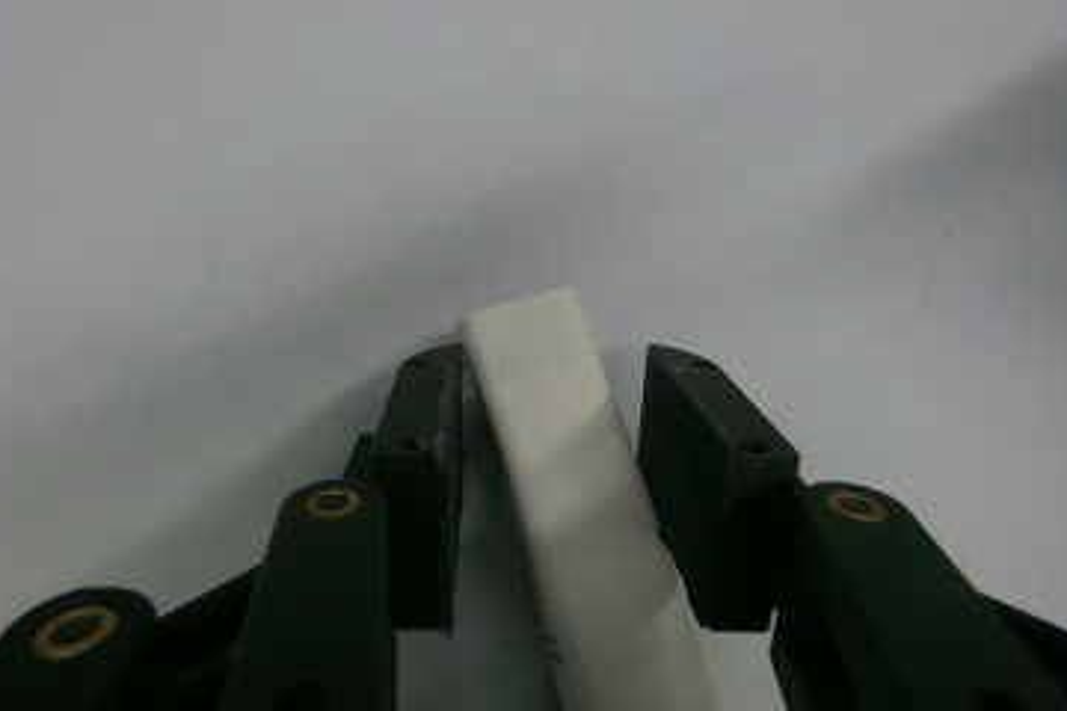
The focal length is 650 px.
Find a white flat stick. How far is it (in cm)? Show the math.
Pixel: (567, 490)
Endpoints: (521, 534), (646, 495)
Span in the image = √((646 − 521)² + (534 − 495)²) = 131 px
Actual span ≈ 1.7 cm
Depth = focal length × actual span ÷ span in the image = 650 × 1.7 ÷ 131 = 8.4 cm
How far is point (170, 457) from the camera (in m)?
0.111
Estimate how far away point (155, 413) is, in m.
0.112
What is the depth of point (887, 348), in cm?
12.7
